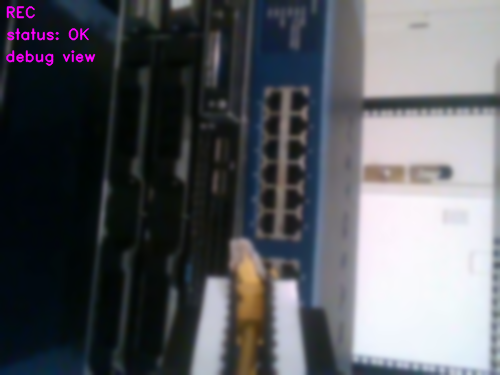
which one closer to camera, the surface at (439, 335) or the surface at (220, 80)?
the surface at (220, 80)
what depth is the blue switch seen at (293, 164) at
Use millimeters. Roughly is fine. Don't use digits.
two hundred seventy millimetres
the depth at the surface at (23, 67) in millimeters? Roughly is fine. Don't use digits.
three hundred sixty-one millimetres
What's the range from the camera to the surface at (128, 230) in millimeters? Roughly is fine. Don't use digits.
two hundred seventy-six millimetres
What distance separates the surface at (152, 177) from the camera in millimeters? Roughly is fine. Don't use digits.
two hundred seventy-eight millimetres
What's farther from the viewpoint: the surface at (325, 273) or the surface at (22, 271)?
the surface at (22, 271)
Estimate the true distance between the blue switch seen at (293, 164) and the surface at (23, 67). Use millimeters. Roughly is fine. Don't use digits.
two hundred twenty-nine millimetres
